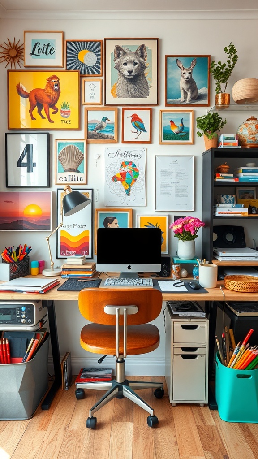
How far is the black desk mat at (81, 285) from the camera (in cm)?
204.9
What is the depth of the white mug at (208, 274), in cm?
202.5
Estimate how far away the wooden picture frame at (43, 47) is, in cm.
239.3
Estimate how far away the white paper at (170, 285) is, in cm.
200.8
